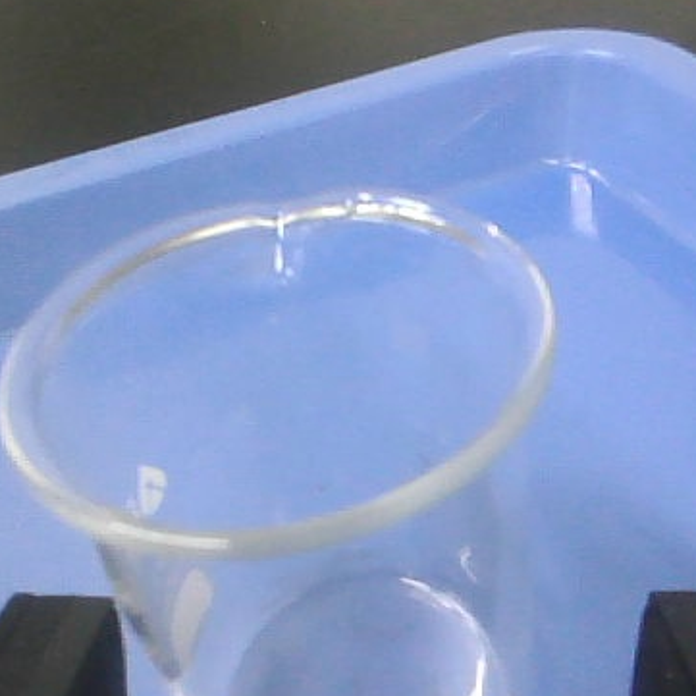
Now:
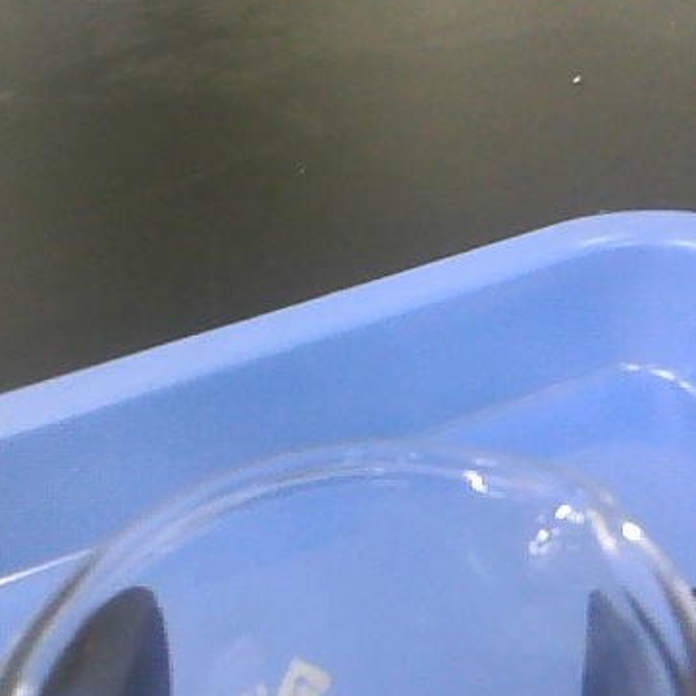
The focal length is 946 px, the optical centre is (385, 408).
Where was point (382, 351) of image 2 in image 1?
[342, 140]
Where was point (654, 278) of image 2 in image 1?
[568, 82]
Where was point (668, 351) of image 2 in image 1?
[579, 147]
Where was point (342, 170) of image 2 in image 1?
[294, 27]
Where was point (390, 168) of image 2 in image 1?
[338, 26]
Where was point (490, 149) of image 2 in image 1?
[429, 10]
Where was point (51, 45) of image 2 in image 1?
out of view
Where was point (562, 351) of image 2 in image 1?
[492, 148]
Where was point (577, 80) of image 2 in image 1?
out of view
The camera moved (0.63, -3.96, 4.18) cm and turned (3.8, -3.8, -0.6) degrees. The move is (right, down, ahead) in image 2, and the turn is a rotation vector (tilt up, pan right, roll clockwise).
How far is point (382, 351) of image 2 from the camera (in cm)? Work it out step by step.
Same point in image 1: (342, 140)
Lens distortion: small
Without the rotation = (342, 140) rotated by (-3.8, 3.8, 0.6) degrees = (407, 207)
Shift in y = 207 − 351 = -144 px
Pixels from centre = 207 − 408 = -201 px
Depth = (focal length × move down − pixels from centre × move ahead) / shift = (946 × (-3.96) − (-201) × 4.18) / (-144) = (-3746.16 − (-840.18)) / (-144) = -2905.98 / (-144) = 20.2 cm
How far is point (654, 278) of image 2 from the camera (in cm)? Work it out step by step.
Same point in image 1: (568, 82)
Lens distortion: small
Without the rotation = (568, 82) rotated by (-3.8, 3.8, 0.6) degrees = (633, 149)
Shift in y = 149 − 278 = -129 px
Pixels from centre = 149 − 408 = -259 px
Depth = (focal length × move down − pixels from centre × move ahead) / shift = (946 × (-3.96) − (-259) × 4.18) / (-129) = (-3746.16 − (-1082.62)) / (-129) = -2663.54 / (-129) = 20.6 cm
